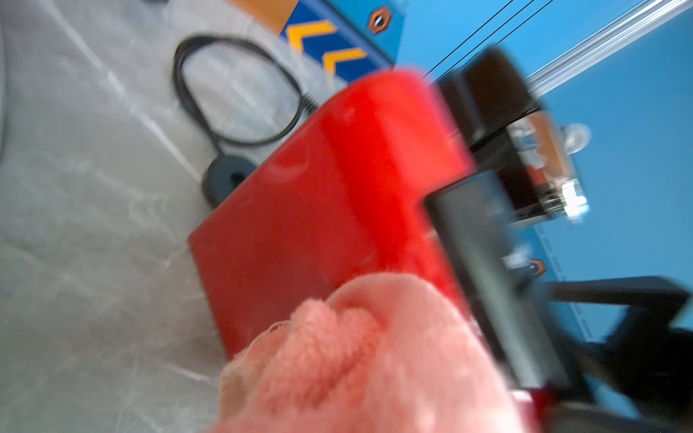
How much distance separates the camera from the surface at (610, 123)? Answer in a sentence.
The distance from the camera to the surface at (610, 123) is 54.5cm.

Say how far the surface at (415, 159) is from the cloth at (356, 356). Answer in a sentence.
The 3D distance between the surface at (415, 159) and the cloth at (356, 356) comes to 7.4cm.

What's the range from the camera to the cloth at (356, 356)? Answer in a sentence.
The cloth at (356, 356) has a depth from the camera of 5.6cm.

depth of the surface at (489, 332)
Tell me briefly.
The surface at (489, 332) sits 8.8cm from the camera.

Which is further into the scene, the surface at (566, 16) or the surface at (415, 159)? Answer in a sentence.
Comparing the surface at (566, 16) with the surface at (415, 159), the object at greater depth is the surface at (566, 16).

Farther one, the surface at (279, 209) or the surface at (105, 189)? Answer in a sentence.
Of the surface at (279, 209) and the surface at (105, 189), the camera is farther from the surface at (105, 189).

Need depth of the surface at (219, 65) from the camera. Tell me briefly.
The surface at (219, 65) is at a depth of 29.3cm.

